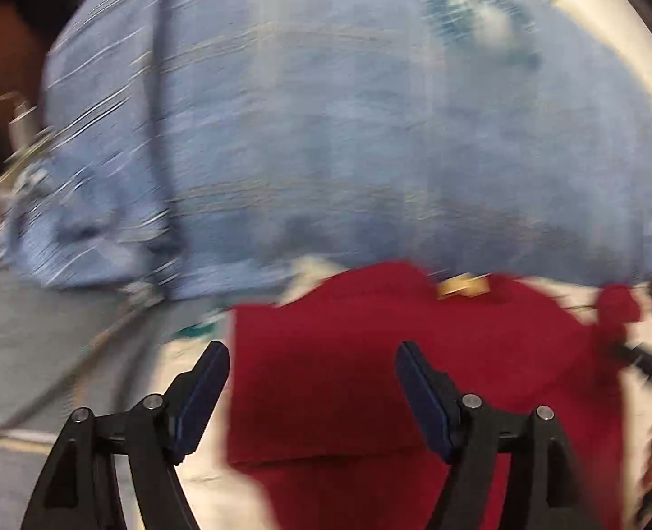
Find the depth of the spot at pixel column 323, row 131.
8.8 inches.
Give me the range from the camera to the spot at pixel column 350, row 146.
9.1 inches.
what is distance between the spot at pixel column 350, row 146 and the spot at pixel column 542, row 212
9.8 inches.
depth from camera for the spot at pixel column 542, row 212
10.2 inches.
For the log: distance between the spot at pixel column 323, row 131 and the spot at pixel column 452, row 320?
8.1 inches.
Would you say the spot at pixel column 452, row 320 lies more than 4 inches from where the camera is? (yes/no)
Yes.
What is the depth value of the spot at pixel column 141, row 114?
7.1 inches.
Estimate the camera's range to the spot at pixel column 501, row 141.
9.2 inches.
